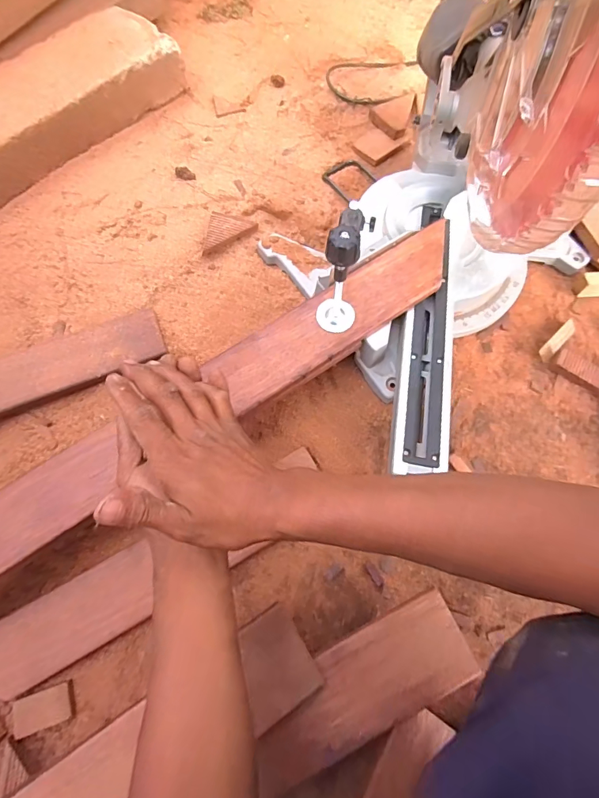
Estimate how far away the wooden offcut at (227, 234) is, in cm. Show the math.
Edges: (206, 228), (257, 228)
Physical size ≈ 8.7 cm
Apparent size = 257 - 206 = 51 px
Focal length ≈ 410 px
Depth = focal length × physical size / apparent size = 410 × 8.7 / 51 = 69.9 cm
